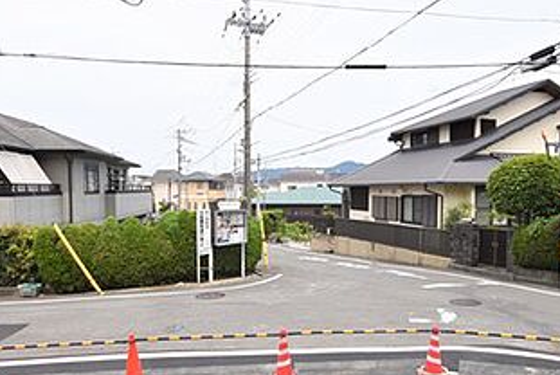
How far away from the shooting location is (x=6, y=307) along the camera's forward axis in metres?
13.0

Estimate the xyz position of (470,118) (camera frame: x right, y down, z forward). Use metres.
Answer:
(8.99, -3.21, 23.48)

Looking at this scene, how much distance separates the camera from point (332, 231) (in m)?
32.9

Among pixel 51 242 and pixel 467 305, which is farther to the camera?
pixel 51 242

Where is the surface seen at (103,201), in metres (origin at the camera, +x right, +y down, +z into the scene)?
(-8.06, 0.68, 23.69)

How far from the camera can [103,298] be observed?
13718 millimetres

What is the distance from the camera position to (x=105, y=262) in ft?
48.7

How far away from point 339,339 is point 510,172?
959 centimetres

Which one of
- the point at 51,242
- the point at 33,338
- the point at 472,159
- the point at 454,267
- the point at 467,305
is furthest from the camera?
the point at 472,159

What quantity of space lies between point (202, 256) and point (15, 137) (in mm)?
9535

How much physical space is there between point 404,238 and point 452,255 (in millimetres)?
4482

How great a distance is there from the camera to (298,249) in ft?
109

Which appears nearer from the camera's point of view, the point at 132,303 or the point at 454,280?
the point at 132,303

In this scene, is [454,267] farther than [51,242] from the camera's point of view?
Yes

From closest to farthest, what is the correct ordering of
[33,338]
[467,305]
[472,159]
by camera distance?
[33,338], [467,305], [472,159]

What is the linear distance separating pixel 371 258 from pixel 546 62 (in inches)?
608

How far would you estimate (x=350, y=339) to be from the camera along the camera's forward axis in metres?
8.54

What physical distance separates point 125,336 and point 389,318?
521 cm

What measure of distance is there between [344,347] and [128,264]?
8.88 m

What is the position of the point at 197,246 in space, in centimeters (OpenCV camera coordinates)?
(-248, 181, 1544)

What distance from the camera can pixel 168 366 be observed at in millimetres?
7440

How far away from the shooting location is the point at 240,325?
9.94 m

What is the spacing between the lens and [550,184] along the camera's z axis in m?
14.7
